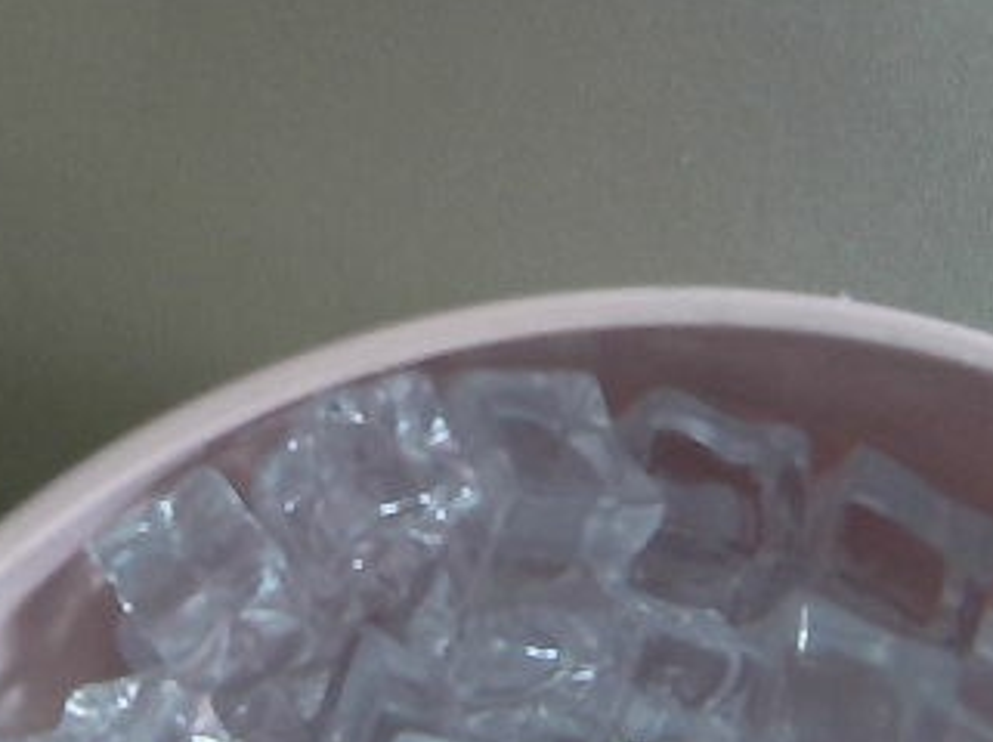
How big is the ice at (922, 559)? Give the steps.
Physical size ≈ 2.4 cm
Edge pixels: (815, 505), (984, 590)
Size in the image = √((984 - 815)² + (590 - 505)²) = 189 px
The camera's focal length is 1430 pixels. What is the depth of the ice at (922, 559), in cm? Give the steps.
Distance = focal length · physical size / size in the image = 1430 · 2.4 / 189 = 18.2 cm
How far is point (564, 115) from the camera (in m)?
0.230
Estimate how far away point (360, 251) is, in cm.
22.9
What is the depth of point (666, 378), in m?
0.181
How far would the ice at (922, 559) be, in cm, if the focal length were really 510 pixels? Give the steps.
Distance = focal length · physical size / size in the image = 510 · 2.4 / 189 = 6.5 cm
